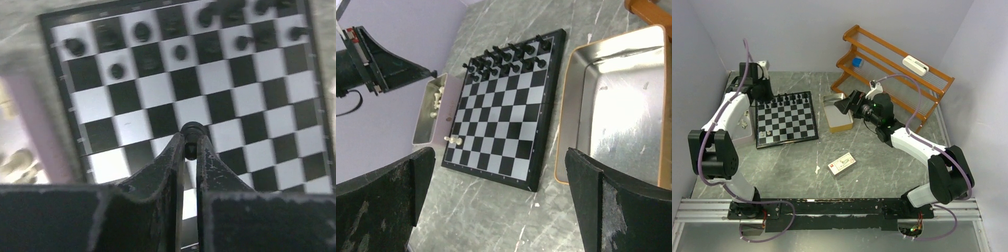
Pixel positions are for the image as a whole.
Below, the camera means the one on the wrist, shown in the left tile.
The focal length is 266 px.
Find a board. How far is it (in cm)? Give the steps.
Location: (214, 75)
Endpoints: (69, 121), (320, 80)
Apparent size = √((320 - 69)² + (121 - 80)²) = 254 px
True size ≈ 27.5 cm
Depth = focal length × true size / apparent size = 266 × 27.5 / 254 = 28.8 cm
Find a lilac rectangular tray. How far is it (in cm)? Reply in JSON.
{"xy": [46, 129], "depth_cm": 26.1}
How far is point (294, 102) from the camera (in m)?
0.300
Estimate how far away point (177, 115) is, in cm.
27.9
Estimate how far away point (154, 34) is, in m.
0.267
